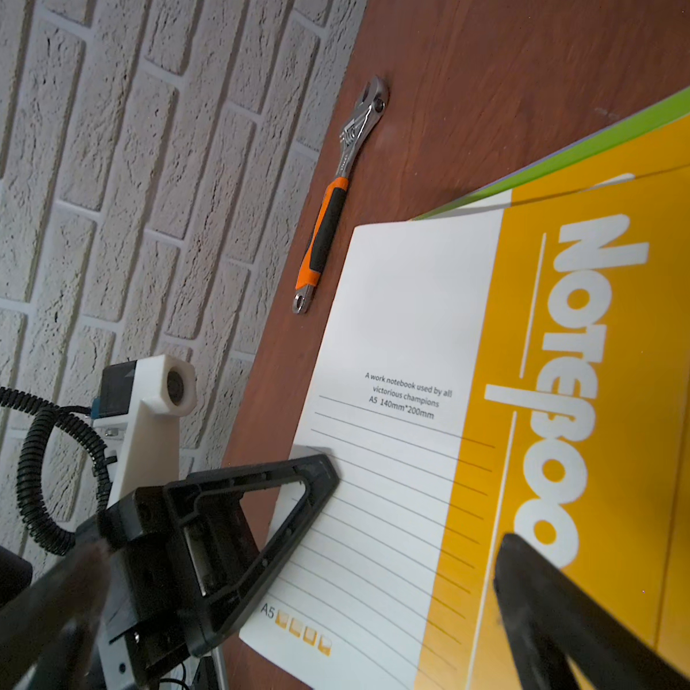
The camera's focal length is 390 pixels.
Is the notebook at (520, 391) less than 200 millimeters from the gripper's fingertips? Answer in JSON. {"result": true}
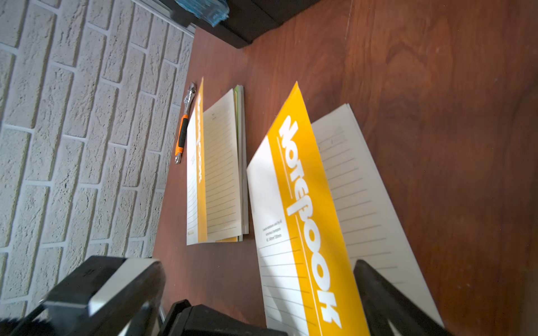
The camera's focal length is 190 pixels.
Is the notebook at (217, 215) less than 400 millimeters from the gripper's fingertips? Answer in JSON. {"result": true}
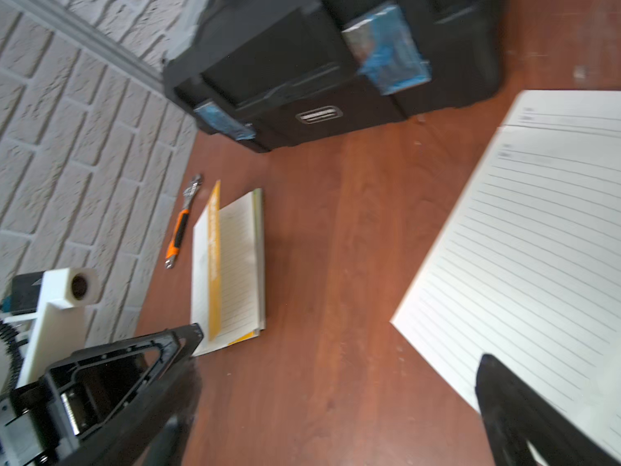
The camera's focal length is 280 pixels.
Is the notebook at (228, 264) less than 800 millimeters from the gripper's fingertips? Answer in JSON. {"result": true}
